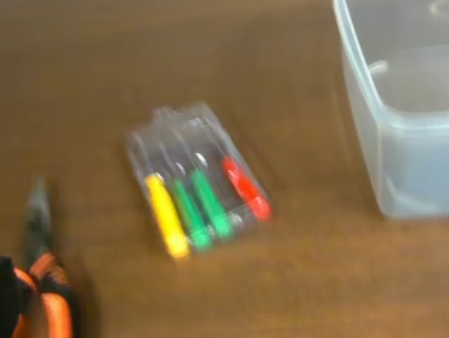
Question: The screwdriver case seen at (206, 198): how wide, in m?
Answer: Roughly 0.071 m.

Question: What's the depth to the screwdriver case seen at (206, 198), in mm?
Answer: Depth: 316 mm.

